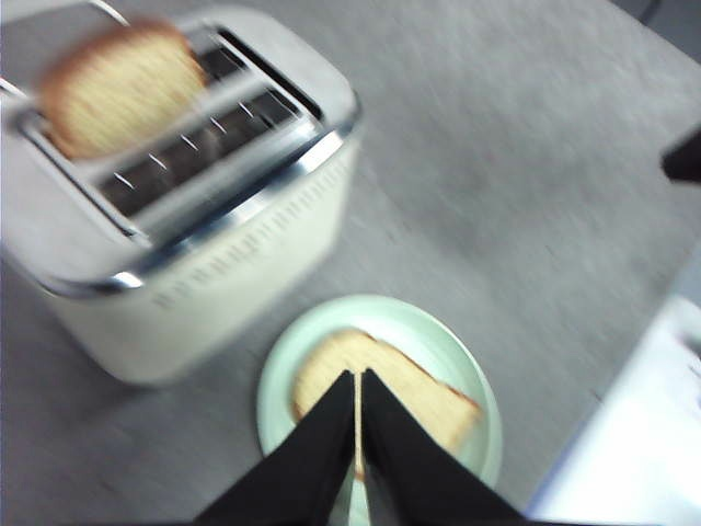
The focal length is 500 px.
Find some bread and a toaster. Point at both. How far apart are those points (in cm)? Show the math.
Bread: pixel (129, 79), depth ≈ 30.9 cm
Toaster: pixel (157, 247), depth ≈ 28.3 cm
Gap across the image ≈ 10.8 cm
Depth gap = 30.9 - 28.3 = 2.6 cm
Distance = √(gap across the image² + depth gap²) = √(10.8² + 2.6²) = 11.1 cm
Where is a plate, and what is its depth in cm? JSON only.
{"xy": [395, 322], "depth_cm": 48.7}
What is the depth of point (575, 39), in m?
0.800
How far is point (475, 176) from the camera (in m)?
0.611
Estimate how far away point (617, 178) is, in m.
0.657
